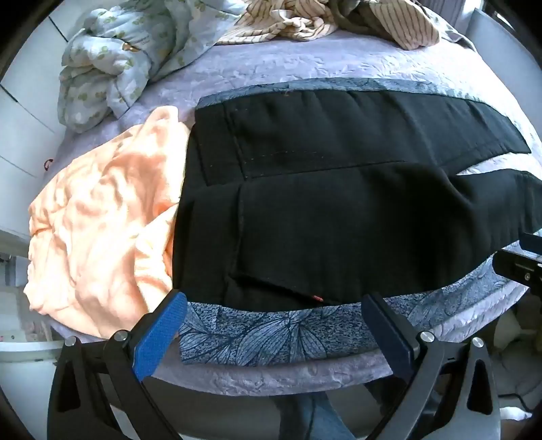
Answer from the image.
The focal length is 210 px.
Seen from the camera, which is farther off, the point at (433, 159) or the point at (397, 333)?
The point at (433, 159)
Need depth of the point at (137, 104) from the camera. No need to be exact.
28 cm
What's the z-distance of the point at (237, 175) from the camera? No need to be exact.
19 cm
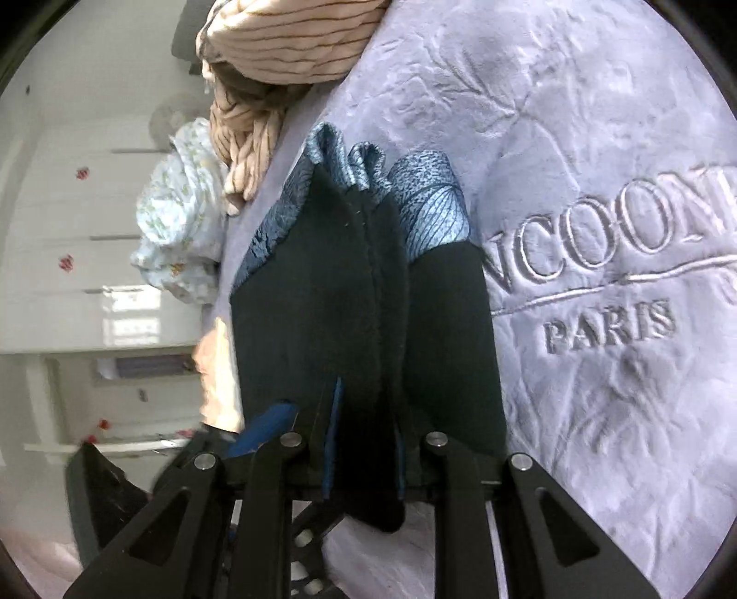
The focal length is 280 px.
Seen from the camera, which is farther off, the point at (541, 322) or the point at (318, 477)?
The point at (541, 322)
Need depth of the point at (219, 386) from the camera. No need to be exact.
56 cm
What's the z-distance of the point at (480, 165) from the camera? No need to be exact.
11 cm
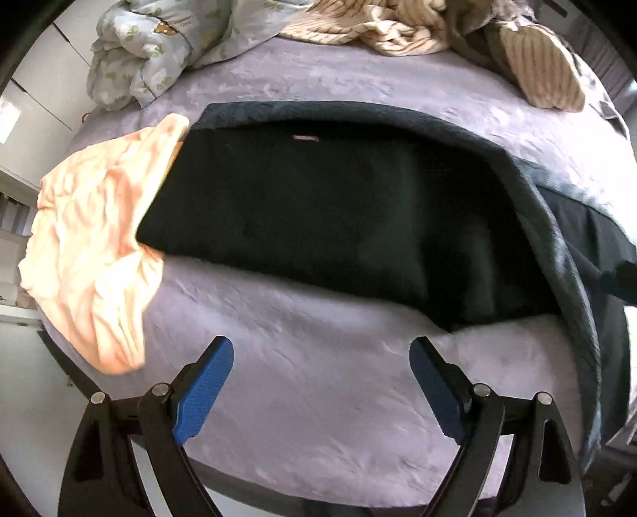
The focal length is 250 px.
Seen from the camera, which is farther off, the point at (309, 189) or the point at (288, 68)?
The point at (288, 68)
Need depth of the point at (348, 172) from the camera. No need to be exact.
22 cm
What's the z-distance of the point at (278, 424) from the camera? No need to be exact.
19 cm
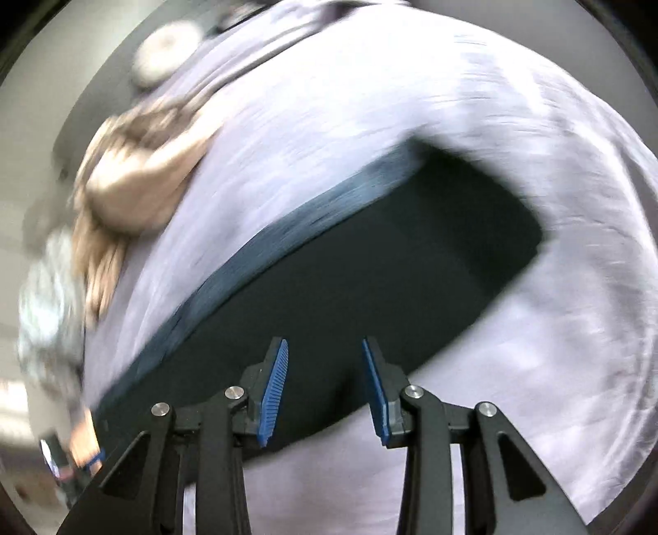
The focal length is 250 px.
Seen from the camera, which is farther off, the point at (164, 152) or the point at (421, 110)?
The point at (164, 152)
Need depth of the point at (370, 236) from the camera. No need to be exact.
19 cm
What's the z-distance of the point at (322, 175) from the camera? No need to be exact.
22 cm
